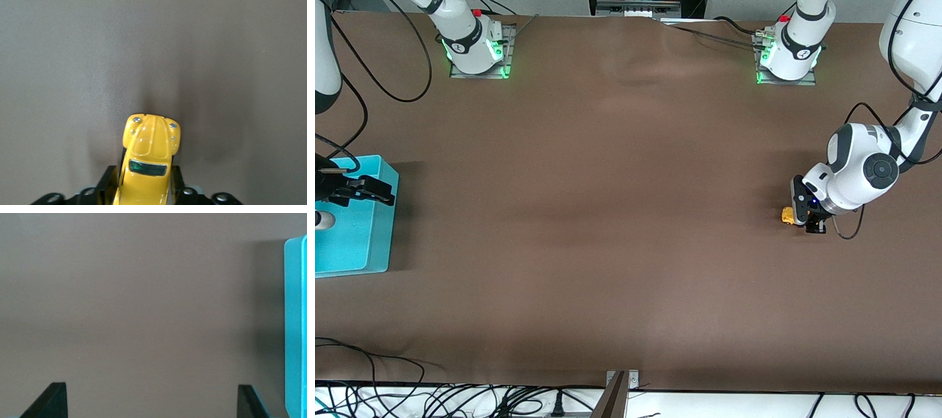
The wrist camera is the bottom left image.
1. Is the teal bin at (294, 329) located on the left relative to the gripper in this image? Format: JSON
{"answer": false}
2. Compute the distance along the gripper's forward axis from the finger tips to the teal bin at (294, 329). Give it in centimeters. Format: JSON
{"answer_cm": 26.1}
